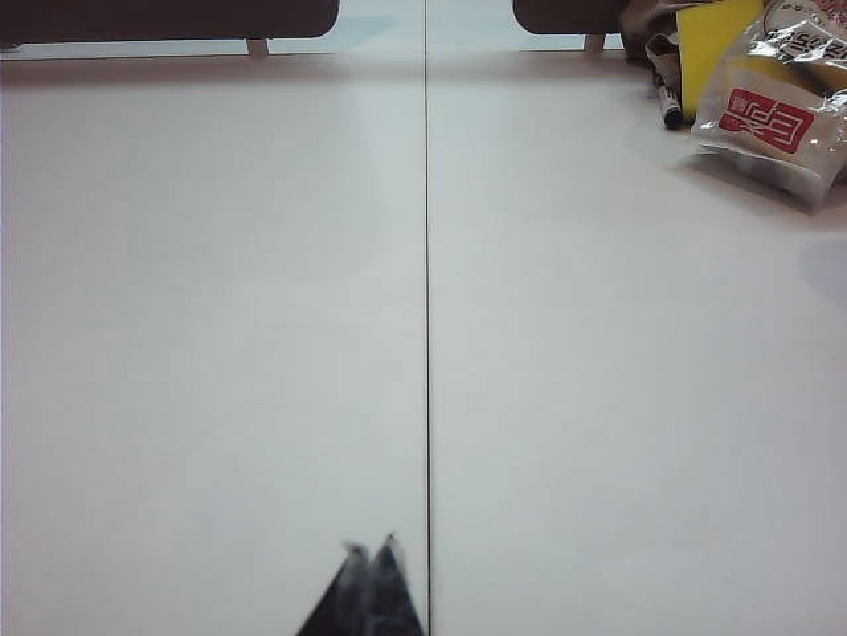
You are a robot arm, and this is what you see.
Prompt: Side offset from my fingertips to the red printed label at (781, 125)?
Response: 237 mm to the right

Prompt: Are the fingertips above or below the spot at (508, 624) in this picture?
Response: above

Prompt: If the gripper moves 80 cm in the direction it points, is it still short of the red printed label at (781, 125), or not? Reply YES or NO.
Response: NO

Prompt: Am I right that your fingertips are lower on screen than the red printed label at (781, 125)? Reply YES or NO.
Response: YES

